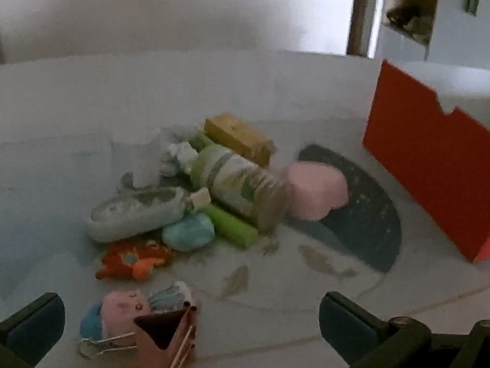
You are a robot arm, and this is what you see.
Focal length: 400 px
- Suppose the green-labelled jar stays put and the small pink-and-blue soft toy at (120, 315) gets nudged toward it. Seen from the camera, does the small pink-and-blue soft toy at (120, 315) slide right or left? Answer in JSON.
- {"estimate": "right"}
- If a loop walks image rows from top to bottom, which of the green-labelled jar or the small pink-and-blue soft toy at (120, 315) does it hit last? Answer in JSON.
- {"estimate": "the small pink-and-blue soft toy"}
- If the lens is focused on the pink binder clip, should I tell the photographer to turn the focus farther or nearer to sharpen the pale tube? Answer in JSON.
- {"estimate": "farther"}
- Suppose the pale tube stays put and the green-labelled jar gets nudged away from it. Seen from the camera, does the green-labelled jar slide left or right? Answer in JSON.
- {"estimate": "right"}
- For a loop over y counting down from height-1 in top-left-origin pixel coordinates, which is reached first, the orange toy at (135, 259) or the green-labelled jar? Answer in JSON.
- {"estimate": "the orange toy"}
